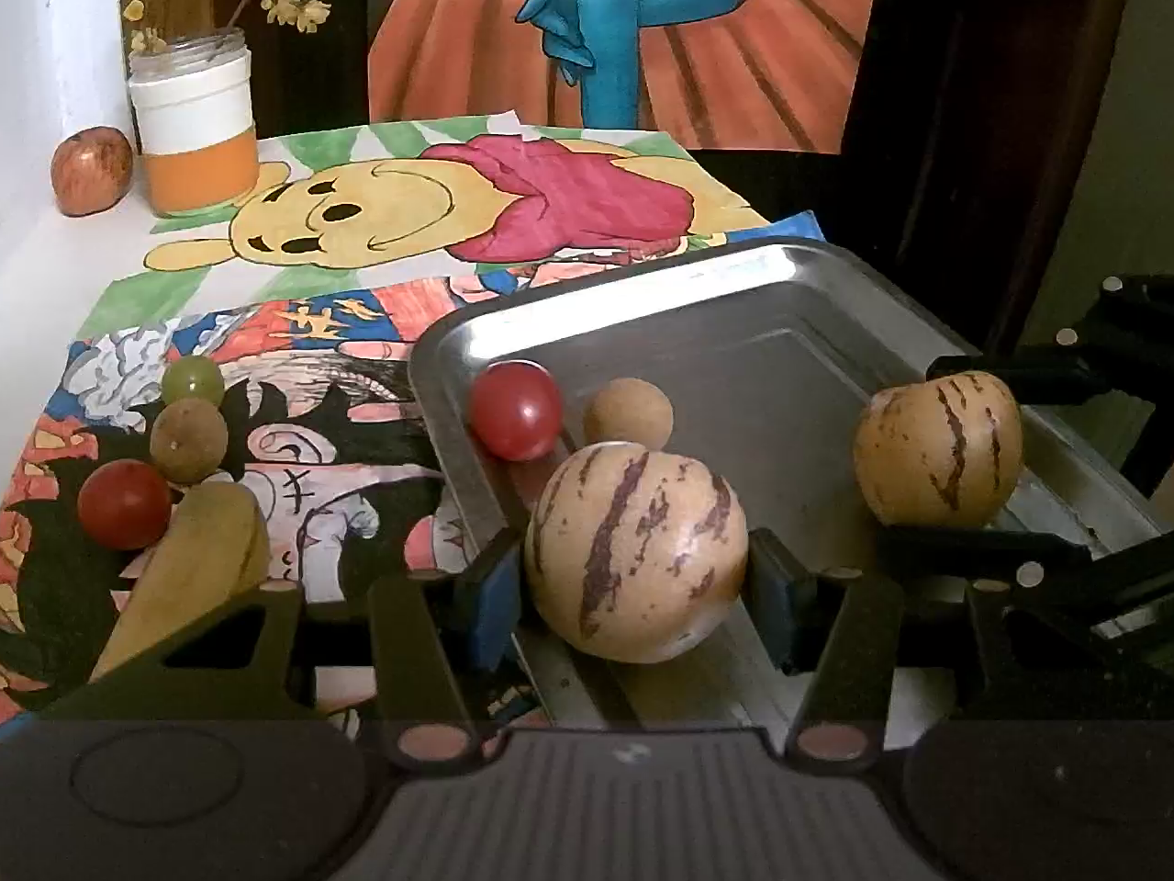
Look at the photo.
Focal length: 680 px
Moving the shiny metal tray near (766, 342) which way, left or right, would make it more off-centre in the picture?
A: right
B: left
A: right
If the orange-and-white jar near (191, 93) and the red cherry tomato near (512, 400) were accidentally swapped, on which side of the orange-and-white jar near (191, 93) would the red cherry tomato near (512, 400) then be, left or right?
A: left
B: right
A: left
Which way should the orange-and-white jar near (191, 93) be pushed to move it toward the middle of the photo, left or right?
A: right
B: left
A: right
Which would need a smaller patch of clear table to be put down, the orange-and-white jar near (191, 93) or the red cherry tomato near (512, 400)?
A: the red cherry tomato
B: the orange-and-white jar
A: the red cherry tomato
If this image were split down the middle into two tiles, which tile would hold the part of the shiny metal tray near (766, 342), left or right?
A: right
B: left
A: right
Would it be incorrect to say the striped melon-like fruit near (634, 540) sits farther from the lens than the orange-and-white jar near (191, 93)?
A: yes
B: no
A: yes
